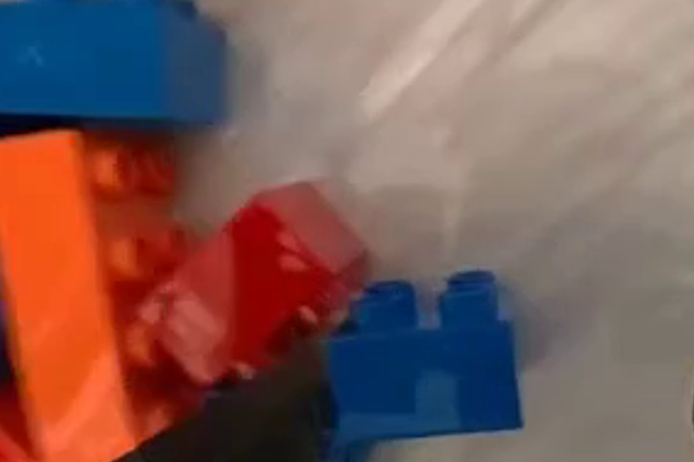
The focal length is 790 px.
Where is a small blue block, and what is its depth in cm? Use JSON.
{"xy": [101, 57], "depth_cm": 13.3}
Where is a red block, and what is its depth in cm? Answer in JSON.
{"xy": [270, 279], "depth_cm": 13.8}
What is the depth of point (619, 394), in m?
0.164
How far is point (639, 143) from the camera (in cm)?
15.7
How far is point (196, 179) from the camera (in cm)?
16.8
